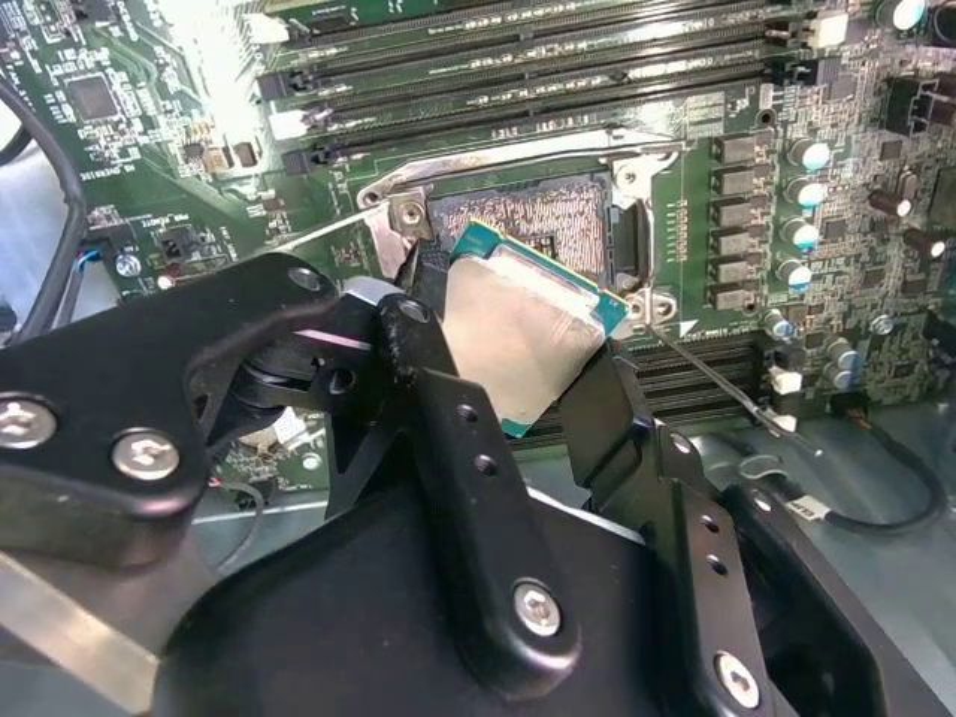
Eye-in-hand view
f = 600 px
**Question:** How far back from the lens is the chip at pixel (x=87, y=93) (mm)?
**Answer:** Roughly 173 mm.

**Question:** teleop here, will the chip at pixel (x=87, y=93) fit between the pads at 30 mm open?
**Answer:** Yes.

